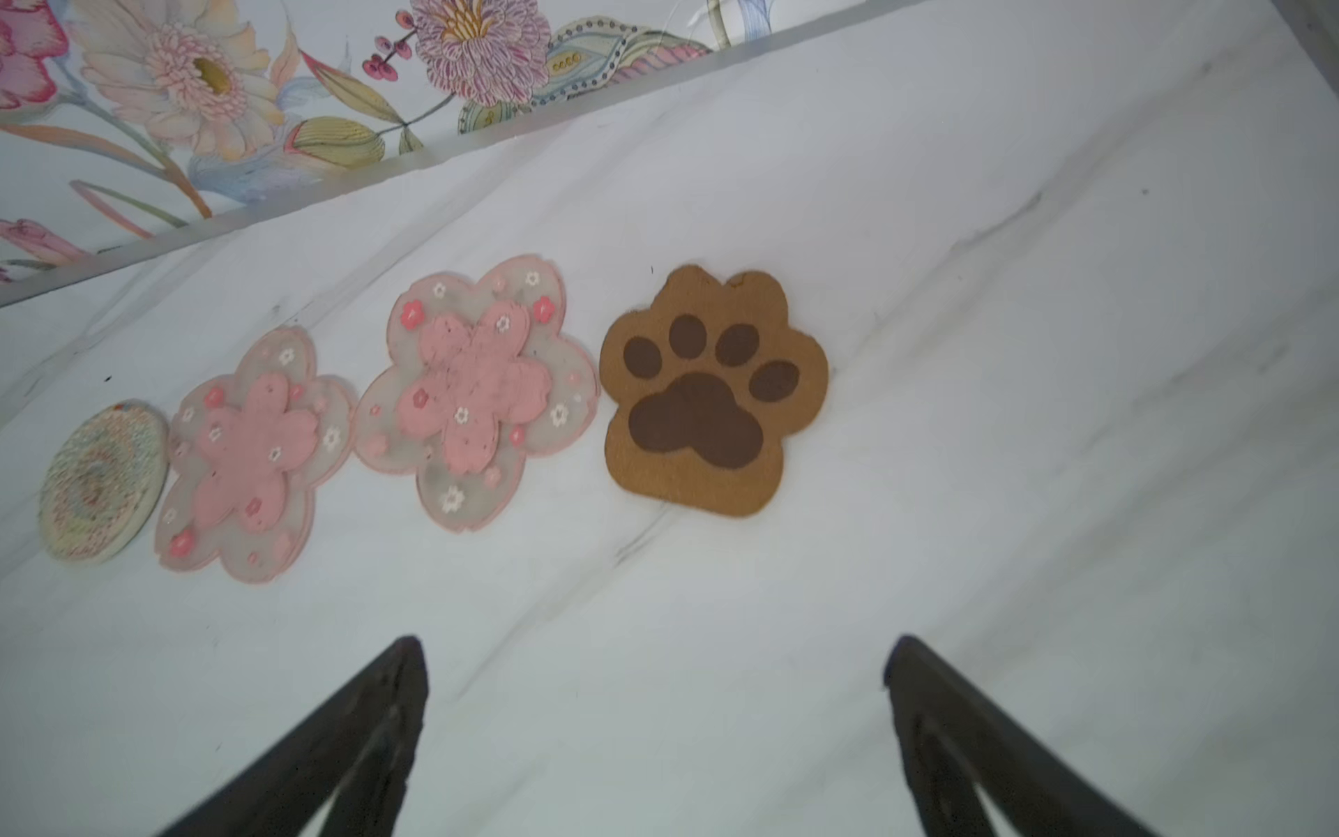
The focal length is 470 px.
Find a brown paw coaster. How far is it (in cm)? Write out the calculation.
Position in the image: (713, 379)
Opposite edges: (682, 503), (736, 275)
Apparent size = √((736 − 682)² + (503 − 275)²) = 234 px
Physical size ≈ 11.6 cm
Distance = focal length × physical size / apparent size = 470 × 11.6 / 234 = 23.3 cm
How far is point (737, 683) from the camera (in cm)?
20.4
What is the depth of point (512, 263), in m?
0.292
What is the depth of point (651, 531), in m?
0.232
